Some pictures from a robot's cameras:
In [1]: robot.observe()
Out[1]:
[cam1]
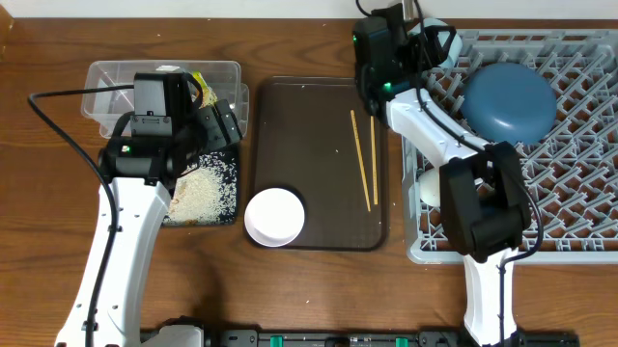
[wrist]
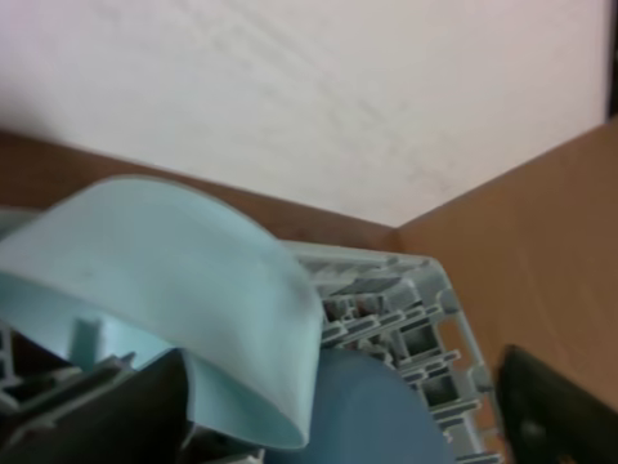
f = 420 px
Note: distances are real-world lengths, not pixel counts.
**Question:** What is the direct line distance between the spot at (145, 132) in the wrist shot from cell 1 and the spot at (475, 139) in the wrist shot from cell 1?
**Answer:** Somewhere around 36.8 centimetres.

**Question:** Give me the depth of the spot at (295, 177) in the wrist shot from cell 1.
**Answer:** Somewhere near 43.7 centimetres.

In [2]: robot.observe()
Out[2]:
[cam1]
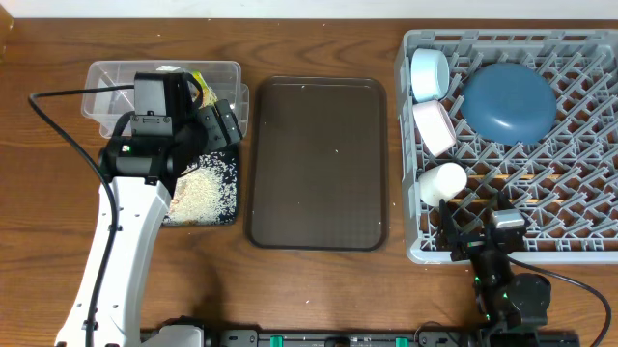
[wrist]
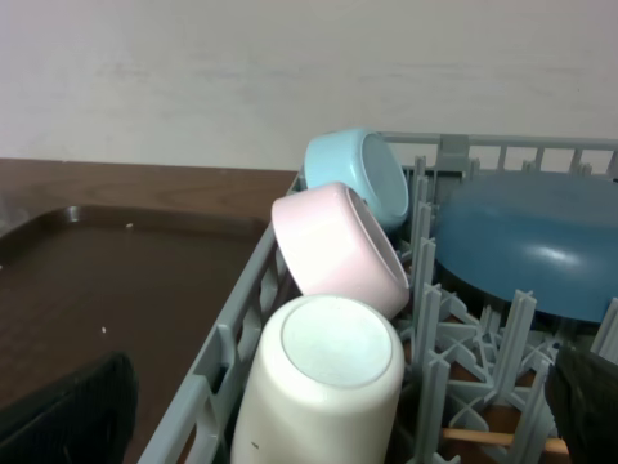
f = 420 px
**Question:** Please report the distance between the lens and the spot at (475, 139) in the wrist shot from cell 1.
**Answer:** Somewhere near 48.8 centimetres.

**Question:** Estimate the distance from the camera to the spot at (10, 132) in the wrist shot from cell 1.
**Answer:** The spot at (10, 132) in the wrist shot from cell 1 sits about 27.2 centimetres away.

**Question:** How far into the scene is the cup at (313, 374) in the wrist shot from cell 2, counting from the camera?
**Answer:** About 14.7 centimetres.

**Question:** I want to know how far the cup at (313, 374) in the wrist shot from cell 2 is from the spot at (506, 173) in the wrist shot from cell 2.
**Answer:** Estimated: 29.4 centimetres.

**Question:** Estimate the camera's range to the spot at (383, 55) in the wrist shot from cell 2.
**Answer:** Looks like 52.9 centimetres.

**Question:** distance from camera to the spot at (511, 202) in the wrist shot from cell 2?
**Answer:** Its depth is about 29.8 centimetres.

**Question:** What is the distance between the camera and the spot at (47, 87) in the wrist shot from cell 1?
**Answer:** It's 24.2 centimetres away.

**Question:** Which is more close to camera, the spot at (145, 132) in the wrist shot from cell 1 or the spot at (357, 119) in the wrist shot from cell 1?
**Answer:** Going with the spot at (145, 132) in the wrist shot from cell 1.

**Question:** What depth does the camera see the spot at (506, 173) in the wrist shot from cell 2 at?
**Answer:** Depth: 36.1 centimetres.

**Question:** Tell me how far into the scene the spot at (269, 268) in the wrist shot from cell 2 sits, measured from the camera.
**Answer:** Depth: 27.8 centimetres.

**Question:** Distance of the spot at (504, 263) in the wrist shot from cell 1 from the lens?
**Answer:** Somewhere near 62.4 centimetres.

